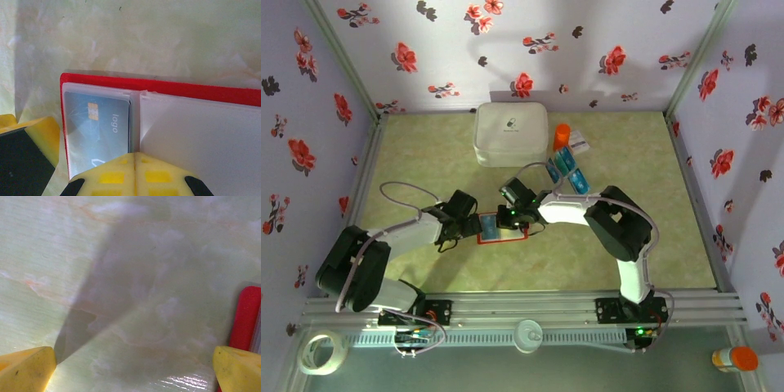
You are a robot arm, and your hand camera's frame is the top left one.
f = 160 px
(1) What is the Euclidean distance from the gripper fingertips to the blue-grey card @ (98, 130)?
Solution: Distance is 1.1 in.
